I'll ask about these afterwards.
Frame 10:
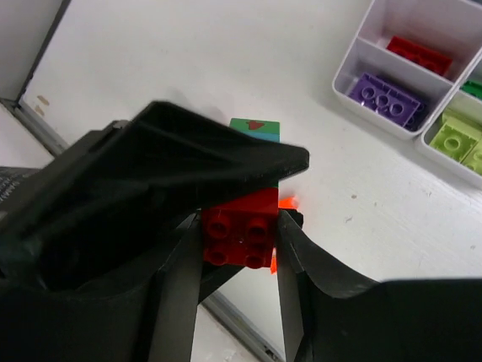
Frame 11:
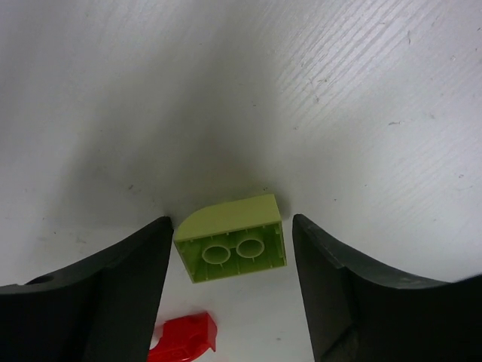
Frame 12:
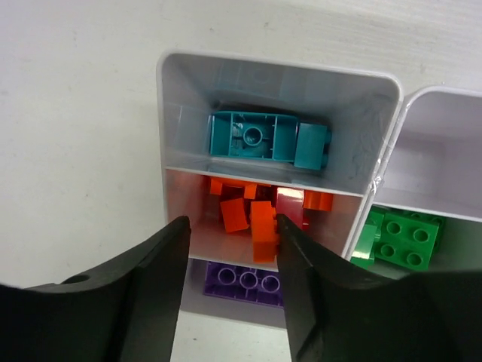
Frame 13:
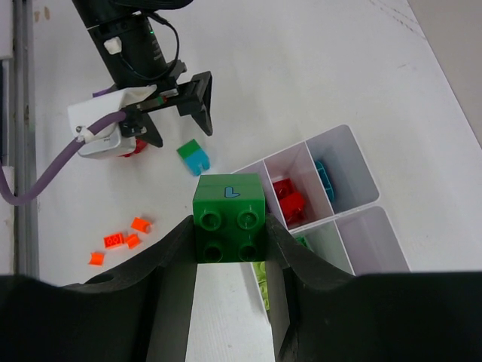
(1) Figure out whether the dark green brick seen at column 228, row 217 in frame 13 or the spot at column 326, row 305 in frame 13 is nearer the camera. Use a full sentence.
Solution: Comparing the spot at column 326, row 305 in frame 13 with the dark green brick seen at column 228, row 217 in frame 13, the nearer to the camera is the spot at column 326, row 305 in frame 13.
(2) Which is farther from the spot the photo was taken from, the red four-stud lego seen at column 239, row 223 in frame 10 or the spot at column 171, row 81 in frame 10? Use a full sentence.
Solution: Looking at the red four-stud lego seen at column 239, row 223 in frame 10 and the spot at column 171, row 81 in frame 10, the one further back is the spot at column 171, row 81 in frame 10.
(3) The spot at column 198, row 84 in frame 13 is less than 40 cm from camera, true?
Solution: Yes.
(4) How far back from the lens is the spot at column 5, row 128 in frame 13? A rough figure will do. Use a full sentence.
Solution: From the lens, the spot at column 5, row 128 in frame 13 is about 47 cm away.
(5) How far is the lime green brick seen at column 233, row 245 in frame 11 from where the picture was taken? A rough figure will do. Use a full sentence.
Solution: The lime green brick seen at column 233, row 245 in frame 11 has a depth from the camera of 13 cm.
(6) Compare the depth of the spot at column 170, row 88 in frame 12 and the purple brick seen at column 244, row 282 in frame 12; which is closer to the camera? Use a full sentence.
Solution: For the spot at column 170, row 88 in frame 12 versus the purple brick seen at column 244, row 282 in frame 12, closer to the camera is the spot at column 170, row 88 in frame 12.
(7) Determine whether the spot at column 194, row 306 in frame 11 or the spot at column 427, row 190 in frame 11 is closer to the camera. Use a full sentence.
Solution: Weighing the spot at column 194, row 306 in frame 11 against the spot at column 427, row 190 in frame 11 for camera distance, the nearer is the spot at column 427, row 190 in frame 11.
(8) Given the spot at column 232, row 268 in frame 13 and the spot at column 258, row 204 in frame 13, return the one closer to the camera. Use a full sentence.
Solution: Weighing the spot at column 232, row 268 in frame 13 against the spot at column 258, row 204 in frame 13 for camera distance, the nearer is the spot at column 258, row 204 in frame 13.
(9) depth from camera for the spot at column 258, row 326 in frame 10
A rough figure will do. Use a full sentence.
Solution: Relative to the camera, the spot at column 258, row 326 in frame 10 sits at a depth of 42 cm.
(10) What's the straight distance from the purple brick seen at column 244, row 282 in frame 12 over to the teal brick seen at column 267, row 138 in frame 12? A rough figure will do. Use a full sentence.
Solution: The purple brick seen at column 244, row 282 in frame 12 and the teal brick seen at column 267, row 138 in frame 12 are 10 cm apart.
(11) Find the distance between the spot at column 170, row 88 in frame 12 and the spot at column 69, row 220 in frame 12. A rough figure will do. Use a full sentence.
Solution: A straight line from the spot at column 170, row 88 in frame 12 to the spot at column 69, row 220 in frame 12 would be 20 cm long.
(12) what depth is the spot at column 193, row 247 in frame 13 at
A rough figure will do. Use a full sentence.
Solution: The spot at column 193, row 247 in frame 13 is at a depth of 13 cm.
